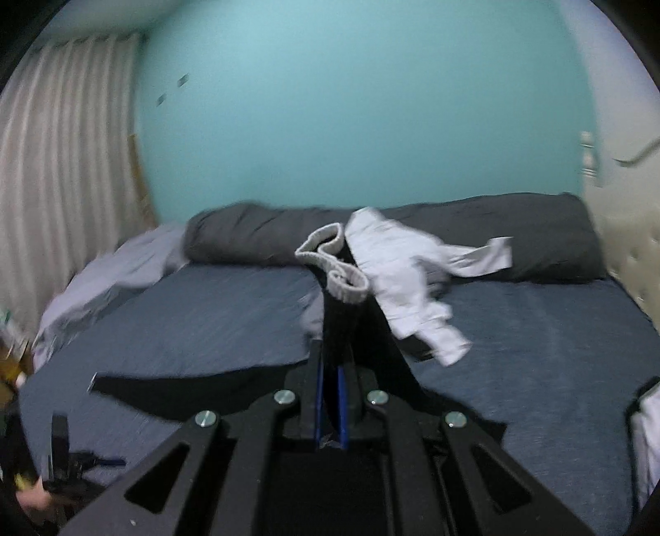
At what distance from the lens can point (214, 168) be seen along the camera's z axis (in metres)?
1.301

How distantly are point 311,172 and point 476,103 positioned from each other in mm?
824

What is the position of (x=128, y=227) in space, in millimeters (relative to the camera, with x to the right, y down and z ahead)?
(-1575, -438, 1500)

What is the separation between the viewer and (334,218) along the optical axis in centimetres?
95.4

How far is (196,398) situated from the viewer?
41.8cm

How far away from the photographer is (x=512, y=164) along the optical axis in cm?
75.8

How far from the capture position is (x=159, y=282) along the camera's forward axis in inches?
41.14

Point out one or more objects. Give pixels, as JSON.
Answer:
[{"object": "pale ribbed cuff", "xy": [348, 286]}]

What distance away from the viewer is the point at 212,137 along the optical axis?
1213 millimetres

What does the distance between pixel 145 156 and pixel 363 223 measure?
6.207 feet

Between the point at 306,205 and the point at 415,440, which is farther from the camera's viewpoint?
the point at 306,205

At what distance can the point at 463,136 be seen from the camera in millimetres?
800

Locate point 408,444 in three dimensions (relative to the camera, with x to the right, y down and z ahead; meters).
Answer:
(0.021, 0.044, 0.057)

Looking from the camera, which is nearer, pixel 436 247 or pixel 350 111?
pixel 436 247

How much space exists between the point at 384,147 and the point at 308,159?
360 mm

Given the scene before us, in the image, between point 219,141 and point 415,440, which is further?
point 219,141

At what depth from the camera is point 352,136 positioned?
978 millimetres

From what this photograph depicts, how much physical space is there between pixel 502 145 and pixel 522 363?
86.3 centimetres
